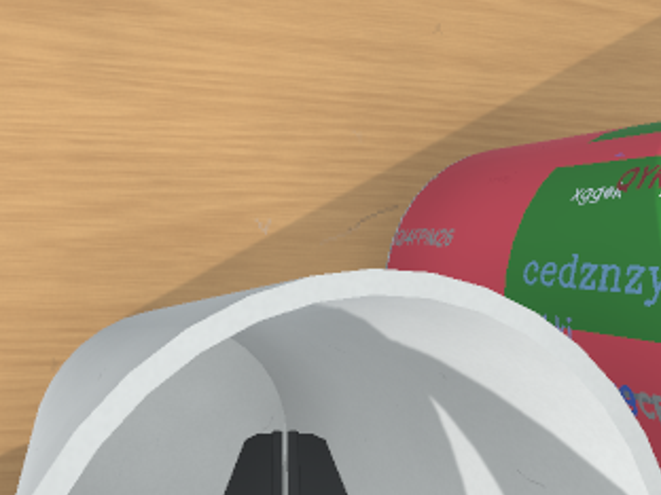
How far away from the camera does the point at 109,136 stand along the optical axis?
0.192m

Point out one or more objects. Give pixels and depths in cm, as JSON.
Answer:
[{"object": "cup", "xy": [399, 409], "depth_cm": 15.9}]

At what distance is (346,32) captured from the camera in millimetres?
215

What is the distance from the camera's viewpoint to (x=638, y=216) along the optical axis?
0.142 meters

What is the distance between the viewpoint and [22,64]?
18.4 cm

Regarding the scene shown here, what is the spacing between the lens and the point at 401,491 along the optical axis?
0.544 ft

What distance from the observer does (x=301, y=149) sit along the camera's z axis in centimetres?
21.1

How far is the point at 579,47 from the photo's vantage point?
0.799 feet

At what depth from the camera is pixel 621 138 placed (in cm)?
16.7
